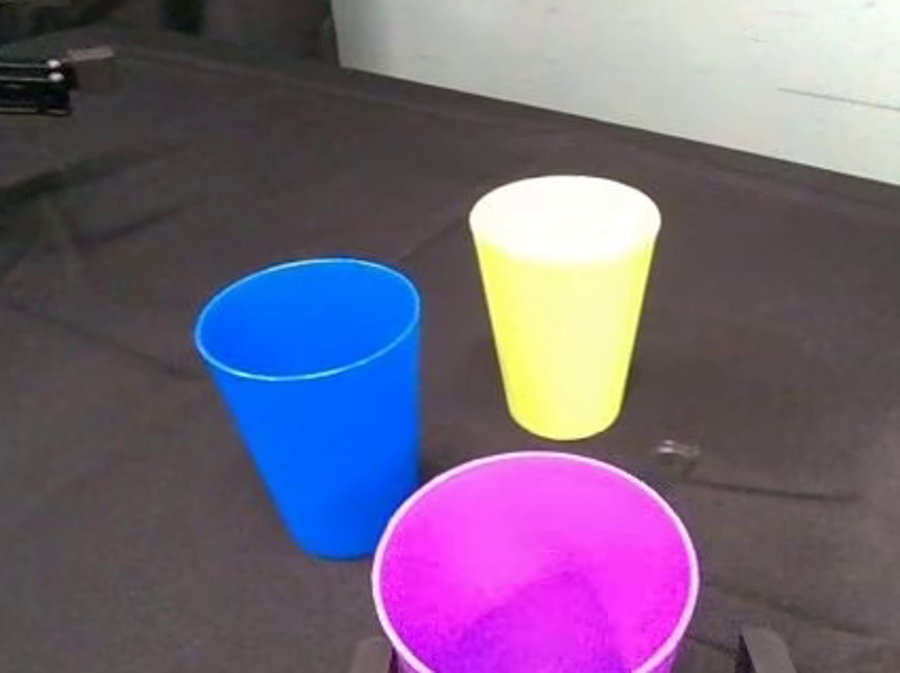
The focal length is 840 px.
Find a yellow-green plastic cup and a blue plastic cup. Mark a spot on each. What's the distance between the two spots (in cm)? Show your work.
Yellow-green plastic cup: at (562, 305), depth ≈ 26.8 cm
Blue plastic cup: at (312, 403), depth ≈ 21.9 cm
Difference in the image plane ≈ 7.5 cm
Depth difference = 26.8 - 21.9 = 4.9 cm
Distance = sqrt(difference in the image plane^2 + depth difference^2) = sqrt(7.5^2 + 4.9^2) = 9.0 cm
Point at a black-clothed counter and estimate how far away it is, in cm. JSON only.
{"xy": [83, 574], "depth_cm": 27.1}
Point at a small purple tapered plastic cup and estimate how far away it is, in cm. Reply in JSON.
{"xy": [536, 604], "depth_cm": 21.3}
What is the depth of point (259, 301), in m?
0.259
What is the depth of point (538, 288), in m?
0.265
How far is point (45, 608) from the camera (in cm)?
26.0
